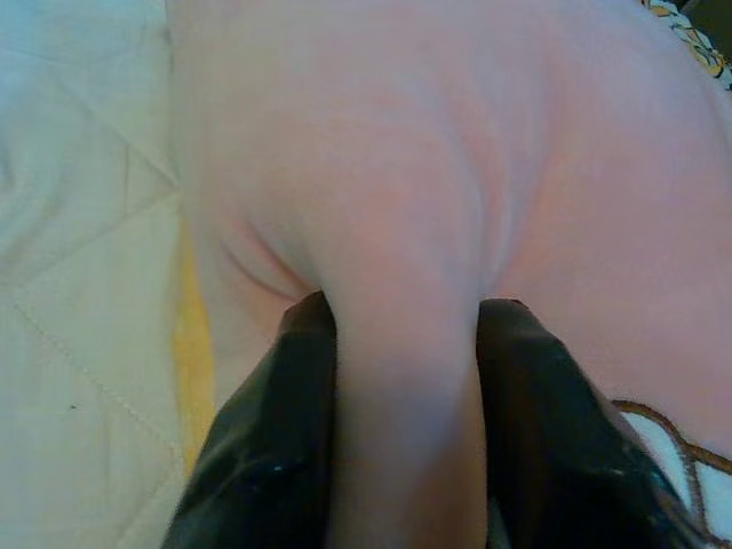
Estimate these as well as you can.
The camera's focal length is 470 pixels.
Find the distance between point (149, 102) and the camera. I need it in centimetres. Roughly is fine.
24 centimetres.
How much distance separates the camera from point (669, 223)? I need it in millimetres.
112 millimetres or so.
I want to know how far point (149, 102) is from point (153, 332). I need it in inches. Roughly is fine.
They're about 5 inches apart.
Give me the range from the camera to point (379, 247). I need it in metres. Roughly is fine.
The depth is 0.07 metres.
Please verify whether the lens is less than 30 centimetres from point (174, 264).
Yep
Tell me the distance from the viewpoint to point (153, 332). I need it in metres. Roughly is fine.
Around 0.18 metres.
